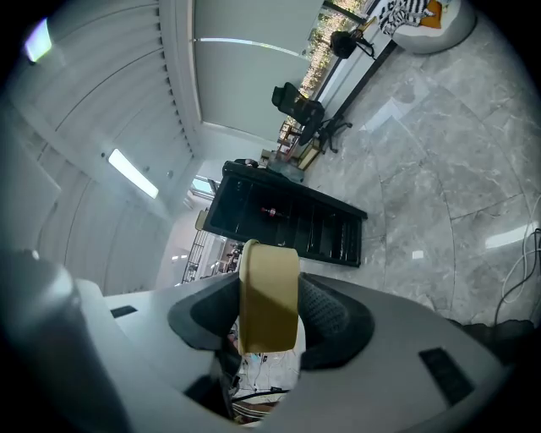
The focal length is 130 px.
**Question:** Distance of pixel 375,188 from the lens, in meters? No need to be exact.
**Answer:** ~0.8m

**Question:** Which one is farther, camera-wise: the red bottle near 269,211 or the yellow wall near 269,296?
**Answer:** the red bottle

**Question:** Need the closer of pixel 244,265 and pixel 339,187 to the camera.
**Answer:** pixel 244,265

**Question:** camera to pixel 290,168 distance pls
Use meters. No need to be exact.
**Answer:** ~2.5m

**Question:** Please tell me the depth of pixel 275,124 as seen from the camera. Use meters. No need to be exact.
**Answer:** ~2.2m

